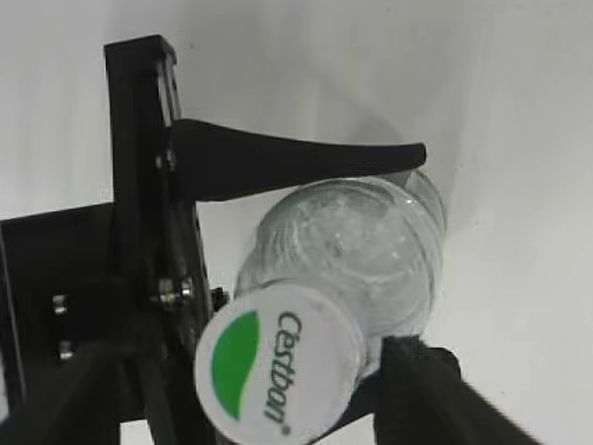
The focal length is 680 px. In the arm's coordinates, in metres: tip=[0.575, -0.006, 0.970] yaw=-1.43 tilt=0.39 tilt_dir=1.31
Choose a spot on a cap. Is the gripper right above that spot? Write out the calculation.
Cap: pixel (274, 370)
Going straight down, the gripper lands at: (277, 352)
Gap right in the image ≈ 0.001 m
Gap up in the image ≈ -0.003 m
Image right, in the arm's axes = (cos(yaw), sin(yaw)) = (cos(-1.43), sin(-1.43)) = (0.140, -0.990)
Image up, in the arm's axes = (-sin(yaw), cos(yaw)) = (0.990, 0.140)
Move = gap right · image right + gap up · image up = 0.001 · (0.140, -0.990) + (-0.003) · (0.990, 0.140) = (-0.003, -0.001) m
Target = tip + move = (0.575, -0.006) + (-0.003, -0.001) = (0.572, -0.007) m
Distance to move = √((-0.003)² + (-0.001)²) = 0.003 m
Lined up (within 0.02 m)? 0.003 < 0.02, so yes
